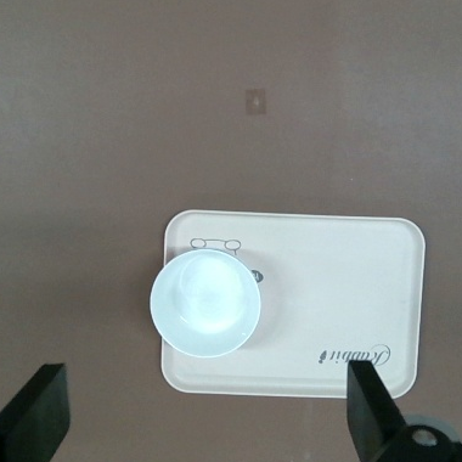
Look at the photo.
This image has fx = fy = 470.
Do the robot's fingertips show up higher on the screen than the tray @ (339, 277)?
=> No.
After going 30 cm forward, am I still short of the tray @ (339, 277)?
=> Yes.
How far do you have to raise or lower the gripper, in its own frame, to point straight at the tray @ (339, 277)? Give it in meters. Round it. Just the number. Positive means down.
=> 0.07
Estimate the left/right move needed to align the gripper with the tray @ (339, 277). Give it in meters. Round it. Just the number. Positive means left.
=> -0.13
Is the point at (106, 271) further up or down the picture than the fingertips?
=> Up.
